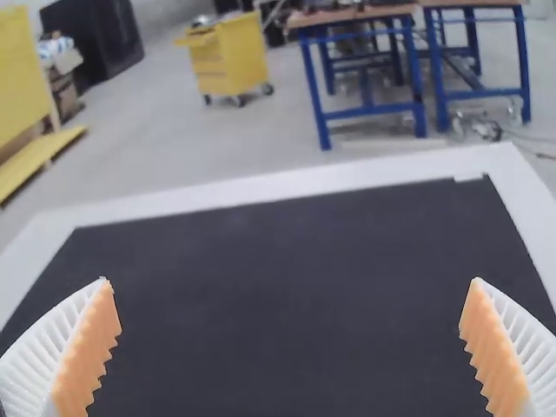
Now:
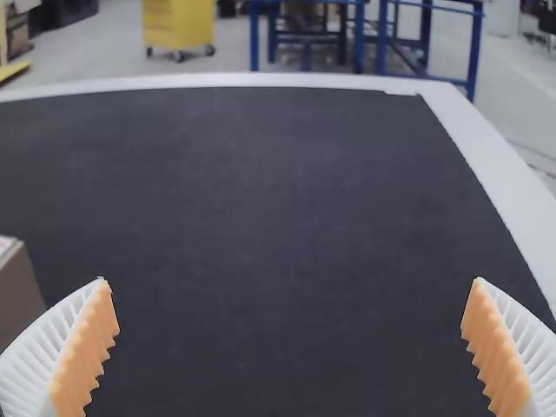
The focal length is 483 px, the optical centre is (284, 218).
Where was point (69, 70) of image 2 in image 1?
[128, 128]
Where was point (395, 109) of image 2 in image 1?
[466, 200]
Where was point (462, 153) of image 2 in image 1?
[528, 251]
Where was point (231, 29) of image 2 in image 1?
[284, 58]
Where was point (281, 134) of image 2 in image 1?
[367, 259]
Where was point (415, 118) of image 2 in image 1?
[485, 210]
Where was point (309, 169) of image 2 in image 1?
[398, 305]
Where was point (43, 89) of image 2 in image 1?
[118, 203]
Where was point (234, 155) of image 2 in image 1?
[330, 295]
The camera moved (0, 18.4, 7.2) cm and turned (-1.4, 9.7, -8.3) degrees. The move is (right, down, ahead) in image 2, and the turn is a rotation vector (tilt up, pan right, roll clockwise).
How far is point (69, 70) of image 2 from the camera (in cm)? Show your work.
In image 1: (128, 128)
Lens distortion: too large to triangulate
Estimated depth ≈ 388.1 cm
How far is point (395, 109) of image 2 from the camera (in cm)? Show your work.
In image 1: (466, 200)
Lens distortion: too large to triangulate
Estimated depth ≈ 84.4 cm
